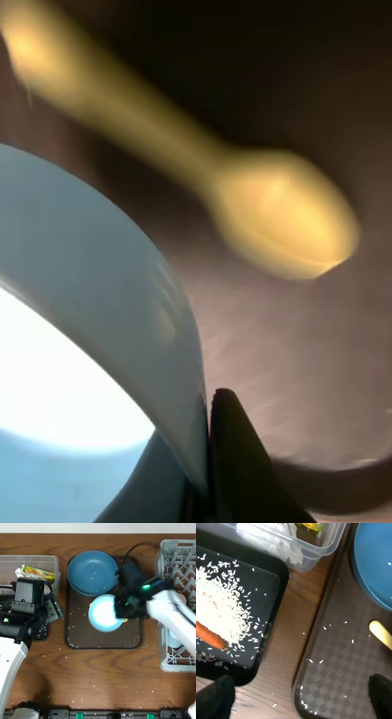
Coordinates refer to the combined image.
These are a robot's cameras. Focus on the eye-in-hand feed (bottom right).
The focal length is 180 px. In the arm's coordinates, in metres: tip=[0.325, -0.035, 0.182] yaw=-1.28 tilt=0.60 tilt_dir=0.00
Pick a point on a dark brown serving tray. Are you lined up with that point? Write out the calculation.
Dark brown serving tray: pixel (343, 665)
Where the gripper would land if it went straight down: (276, 655)
Offset right in the image ≈ 0.111 m
Offset up in the image ≈ -0.017 m
Image right, in the arm's axes = (cos(yaw), sin(yaw)) = (cos(-1.28), sin(-1.28)) = (0.287, -0.958)
Image up, in the arm's axes = (-sin(yaw), cos(yaw)) = (0.958, 0.287)
Move = offset right × image right + offset up × image up = 0.111 × (0.287, -0.958) + (-0.017) × (0.958, 0.287) = (0.016, -0.111) m
Goal = tip + move = (0.325, -0.035) + (0.016, -0.111) = (0.341, -0.146) m
Length of the move = √(0.016² + (-0.111)²) = 0.112 m
Lined up (within 0.02 m)? 0.112 ≥ 0.02, so no
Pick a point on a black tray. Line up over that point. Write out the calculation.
Black tray: pixel (267, 588)
Where the gripper would land if it went straight down: (276, 655)
Offset right in the image ≈ -0.017 m
Offset up in the image ≈ 0.107 m
Image right, in the arm's axes = (cos(yaw), sin(yaw)) = (cos(-1.28), sin(-1.28)) = (0.287, -0.958)
Image up, in the arm's axes = (-sin(yaw), cos(yaw)) = (0.958, 0.287)
Move = offset right × image right + offset up × image up = -0.017 × (0.287, -0.958) + 0.107 × (0.958, 0.287) = (0.098, 0.047) m
Goal = tip + move = (0.325, -0.035) + (0.098, 0.047) = (0.423, 0.012) m
Length of the move = √(0.098² + 0.047²) = 0.109 m
Lined up before moving (within 0.02 m)? 0.109 ≥ 0.02, so no
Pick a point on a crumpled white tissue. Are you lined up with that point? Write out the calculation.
Crumpled white tissue: pixel (272, 539)
Where the gripper would land if it went straight down: (276, 655)
Offset right in the image ≈ -0.014 m
Offset up in the image ≈ 0.150 m
Image right, in the arm's axes = (cos(yaw), sin(yaw)) = (cos(-1.28), sin(-1.28)) = (0.287, -0.958)
Image up, in the arm's axes = (-sin(yaw), cos(yaw)) = (0.958, 0.287)
Move = offset right × image right + offset up × image up = -0.014 × (0.287, -0.958) + 0.150 × (0.958, 0.287) = (0.140, 0.056) m
Goal = tip + move = (0.325, -0.035) + (0.140, 0.056) = (0.465, 0.021) m
Length of the move = √(0.140² + 0.056²) = 0.151 m
Lined up (within 0.02 m)? 0.151 ≥ 0.02, so no
